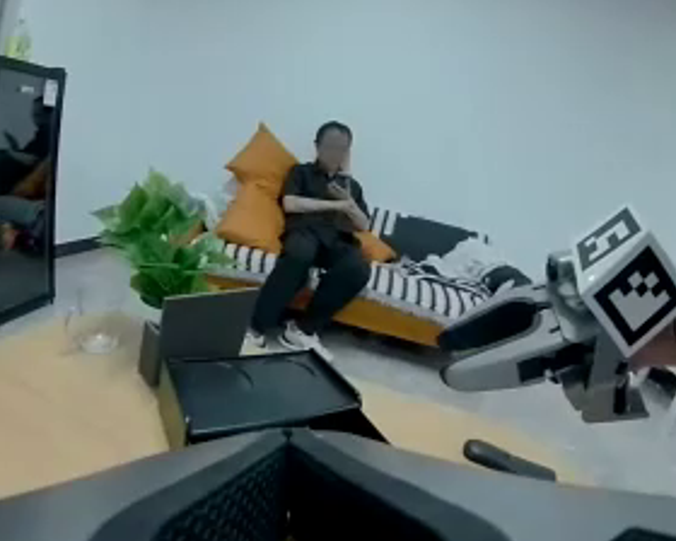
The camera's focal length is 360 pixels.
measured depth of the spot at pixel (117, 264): 6.9 feet
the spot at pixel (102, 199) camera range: 7.1 feet
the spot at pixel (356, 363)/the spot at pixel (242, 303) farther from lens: The spot at pixel (356, 363)
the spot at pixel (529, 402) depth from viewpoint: 5.5 feet
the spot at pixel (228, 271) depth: 5.5 feet
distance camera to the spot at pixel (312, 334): 5.3 feet
